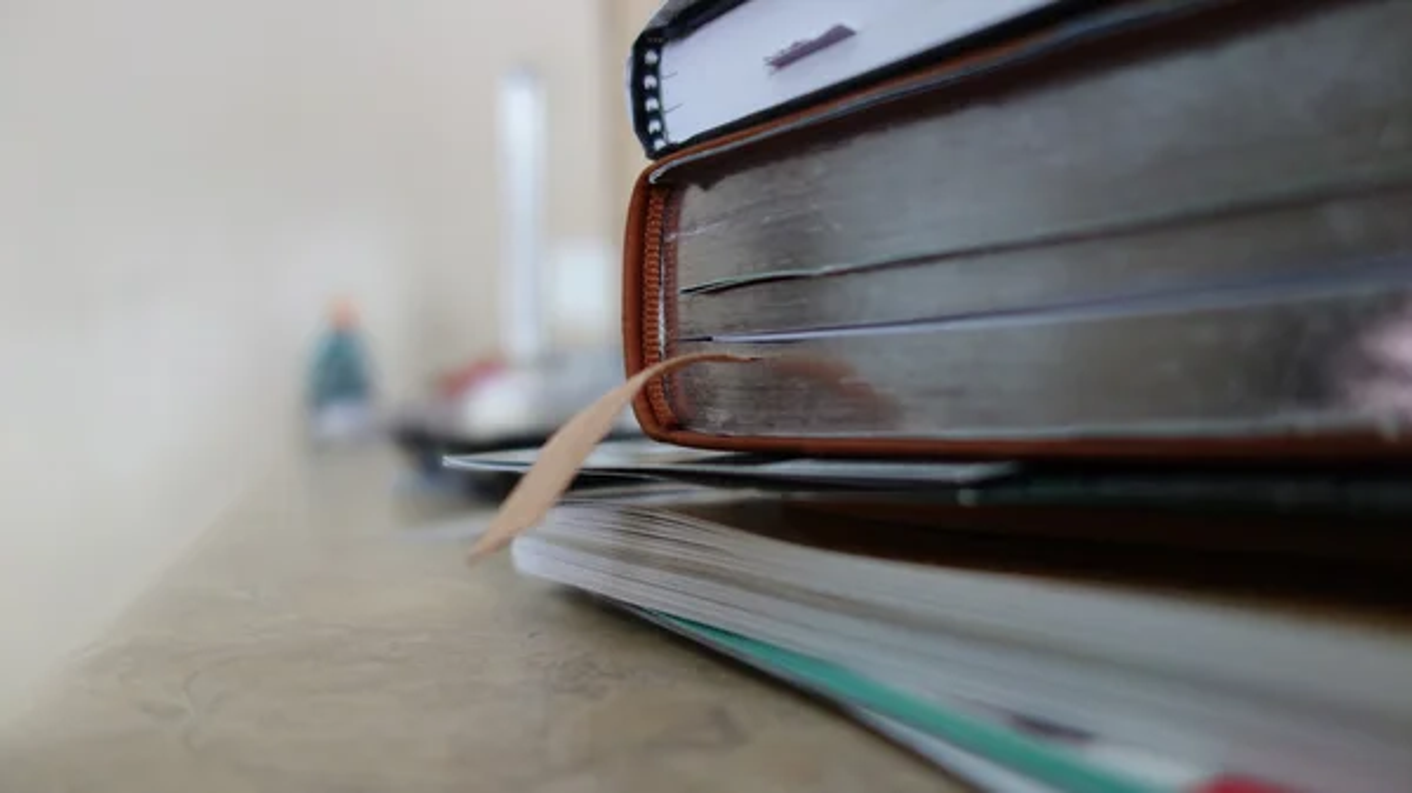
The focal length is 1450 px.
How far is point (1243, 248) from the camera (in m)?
0.18
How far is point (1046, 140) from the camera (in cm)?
18.7
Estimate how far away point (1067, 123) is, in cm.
18.6
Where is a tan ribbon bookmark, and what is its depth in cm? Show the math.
Pixel: (570, 455)
Opposite edges: (469, 558), (723, 354)
Span in pixels = √((723 - 469)² + (558 - 354)²) = 326 px
True span ≈ 4.5 cm
Depth = focal length · true span / span in pixels = 1450 · 4.5 / 326 = 20.0 cm
